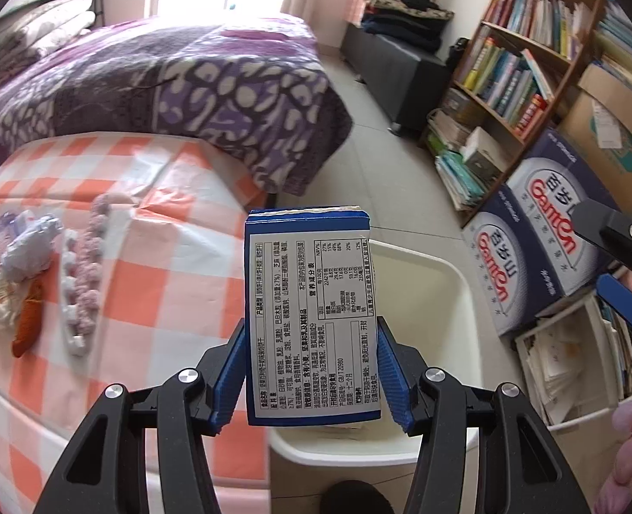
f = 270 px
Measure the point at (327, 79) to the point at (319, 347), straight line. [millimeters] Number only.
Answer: 465
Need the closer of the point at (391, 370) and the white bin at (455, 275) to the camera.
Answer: point at (391, 370)
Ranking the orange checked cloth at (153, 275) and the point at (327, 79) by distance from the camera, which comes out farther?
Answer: point at (327, 79)
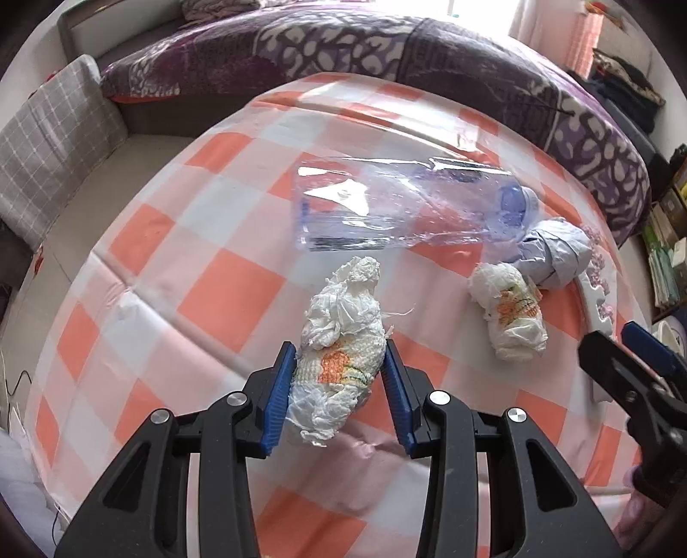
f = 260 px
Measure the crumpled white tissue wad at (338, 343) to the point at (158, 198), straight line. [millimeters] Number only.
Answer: 217
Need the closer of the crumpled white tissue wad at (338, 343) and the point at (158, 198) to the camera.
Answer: crumpled white tissue wad at (338, 343)
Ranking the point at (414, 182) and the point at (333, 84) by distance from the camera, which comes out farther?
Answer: point at (333, 84)
